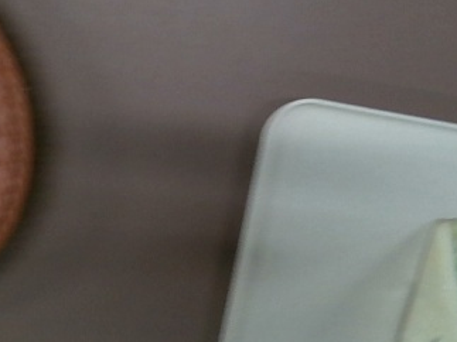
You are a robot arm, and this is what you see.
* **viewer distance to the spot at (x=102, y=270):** 0.45 m
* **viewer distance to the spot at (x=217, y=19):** 0.41 m
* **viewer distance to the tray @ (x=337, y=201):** 0.44 m
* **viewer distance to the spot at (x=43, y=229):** 0.44 m
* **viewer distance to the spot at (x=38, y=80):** 0.41 m
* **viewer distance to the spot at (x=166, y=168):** 0.43 m
